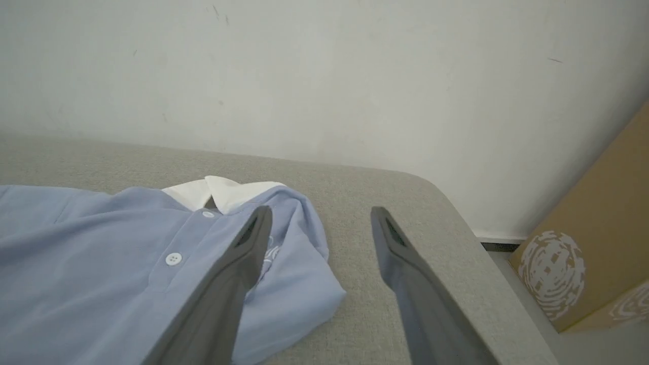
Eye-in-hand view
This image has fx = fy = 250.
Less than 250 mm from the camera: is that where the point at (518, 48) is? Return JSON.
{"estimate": false}

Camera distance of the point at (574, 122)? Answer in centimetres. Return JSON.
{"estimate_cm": 55.7}

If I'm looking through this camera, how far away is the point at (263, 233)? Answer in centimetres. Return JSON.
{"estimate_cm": 9.1}

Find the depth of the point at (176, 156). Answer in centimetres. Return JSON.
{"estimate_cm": 39.7}

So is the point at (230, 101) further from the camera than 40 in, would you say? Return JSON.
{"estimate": false}

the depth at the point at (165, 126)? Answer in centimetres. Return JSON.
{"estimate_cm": 54.7}

